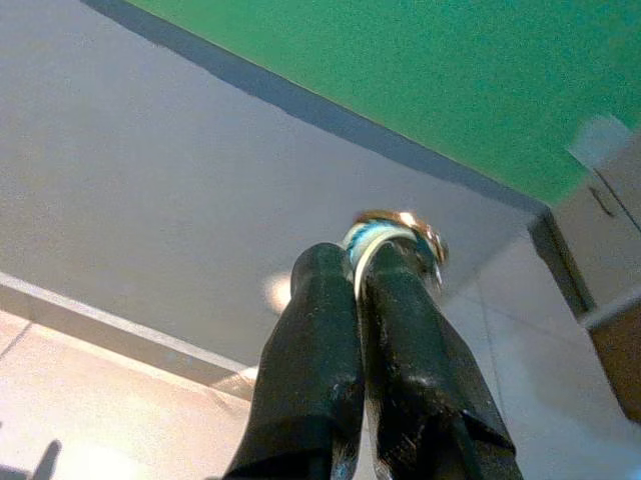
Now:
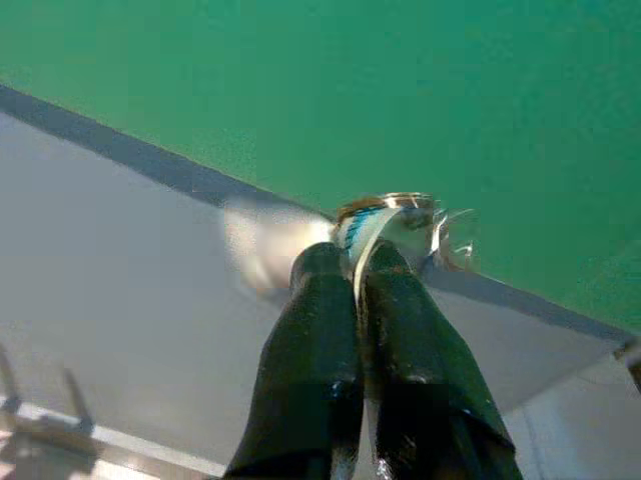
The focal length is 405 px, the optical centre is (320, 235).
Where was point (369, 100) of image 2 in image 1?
[359, 20]
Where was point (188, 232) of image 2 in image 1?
[230, 117]
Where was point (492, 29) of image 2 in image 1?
out of view
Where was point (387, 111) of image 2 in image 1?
[369, 28]
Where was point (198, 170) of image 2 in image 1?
[245, 67]
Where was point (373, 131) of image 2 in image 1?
[360, 41]
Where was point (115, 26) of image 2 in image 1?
out of view
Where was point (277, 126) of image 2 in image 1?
[302, 35]
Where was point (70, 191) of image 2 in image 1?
[149, 82]
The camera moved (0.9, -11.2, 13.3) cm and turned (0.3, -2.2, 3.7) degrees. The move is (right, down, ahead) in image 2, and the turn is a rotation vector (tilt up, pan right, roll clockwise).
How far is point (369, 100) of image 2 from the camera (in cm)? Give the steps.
Match in image 1: (359, 20)
Lens distortion: small
Corrected for the turn = (359, 20) rotated by (-0.3, 2.2, -3.7) degrees = (361, 19)
Shift in y = 19 − 100 = -81 px
Pixels from centre = 19 − 235 = -216 px
Depth = (focal length × move down − pixels from centre × move ahead) ÷ shift = (405 × (-11.2) − (-216) × 13.3) ÷ (-81) = (-4536 − (-2872.8)) ÷ (-81) = -1663.2 ÷ (-81) = 20.5 cm
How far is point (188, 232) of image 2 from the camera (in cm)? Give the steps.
Match in image 1: (230, 117)
Lens distortion: small
Corrected for the turn = (230, 117) rotated by (-0.3, 2.2, -3.7) degrees = (239, 126)
Shift in y = 126 − 232 = -106 px
Pixels from centre = 126 − 235 = -109 px
Depth = (focal length × move down − pixels from centre × move ahead) ÷ shift = (405 × (-11.2) − (-109) × 13.3) ÷ (-106) = (-4536 − (-1449.7)) ÷ (-106) = -3086.3 ÷ (-106) = 29.1 cm
